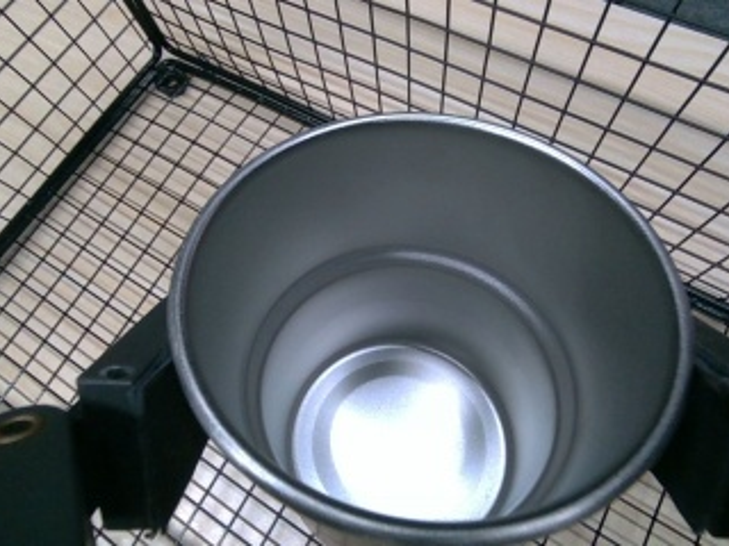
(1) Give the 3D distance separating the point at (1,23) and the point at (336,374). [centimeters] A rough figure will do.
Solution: About 28 cm.
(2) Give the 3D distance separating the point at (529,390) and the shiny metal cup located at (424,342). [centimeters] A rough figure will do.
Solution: About 3 cm.
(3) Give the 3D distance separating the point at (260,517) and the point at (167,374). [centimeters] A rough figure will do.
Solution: About 13 cm.
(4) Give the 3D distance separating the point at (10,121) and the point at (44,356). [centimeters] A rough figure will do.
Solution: About 12 cm.
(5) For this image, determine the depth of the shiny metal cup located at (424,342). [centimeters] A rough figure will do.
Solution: 13 cm or so.
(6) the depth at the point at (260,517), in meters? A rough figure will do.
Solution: Estimated at 0.17 m.
